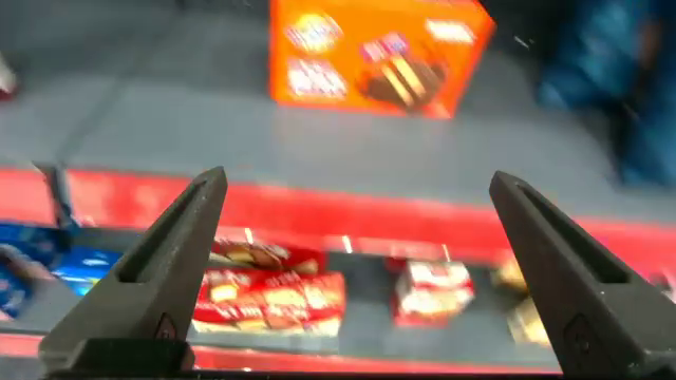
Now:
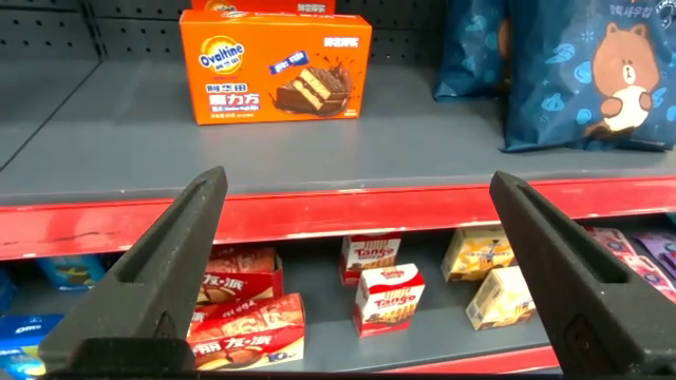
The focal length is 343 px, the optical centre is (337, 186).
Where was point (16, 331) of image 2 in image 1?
[82, 262]
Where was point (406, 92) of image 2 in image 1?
[502, 87]
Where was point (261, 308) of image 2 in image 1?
[303, 282]
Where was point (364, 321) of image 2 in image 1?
[403, 314]
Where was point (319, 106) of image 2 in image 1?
[409, 100]
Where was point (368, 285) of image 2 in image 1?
[413, 279]
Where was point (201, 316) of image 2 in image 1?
[245, 279]
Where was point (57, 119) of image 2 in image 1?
[135, 76]
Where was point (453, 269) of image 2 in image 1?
[504, 276]
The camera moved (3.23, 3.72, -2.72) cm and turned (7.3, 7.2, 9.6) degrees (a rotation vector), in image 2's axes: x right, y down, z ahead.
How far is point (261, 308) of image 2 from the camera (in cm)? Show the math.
Match in image 1: (303, 282)
Lens distortion: small
Without the rotation = (303, 282) rotated by (-7.3, -7.2, -9.6) degrees = (278, 342)
Shift in y = 342 − 308 = 34 px
Pixels from centre = 342 − 186 = 156 px
Depth = (focal length × move down − pixels from centre × move ahead) ÷ shift = (343 × 3.72 − 156 × (-2.72)) ÷ 34 = (1275.96 − (-424.32)) ÷ 34 = 1700.28 ÷ 34 = 50.0 cm
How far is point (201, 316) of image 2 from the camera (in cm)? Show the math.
Match in image 1: (245, 279)
Lens distortion: small
Without the rotation = (245, 279) rotated by (-7.3, -7.2, -9.6) degrees = (214, 352)
Shift in y = 352 − 316 = 36 px
Pixels from centre = 352 − 186 = 166 px
Depth = (focal length × move down − pixels from centre × move ahead) ÷ shift = (343 × 3.72 − 166 × (-2.72)) ÷ 36 = (1275.96 − (-451.52)) ÷ 36 = 1727.48 ÷ 36 = 48.0 cm
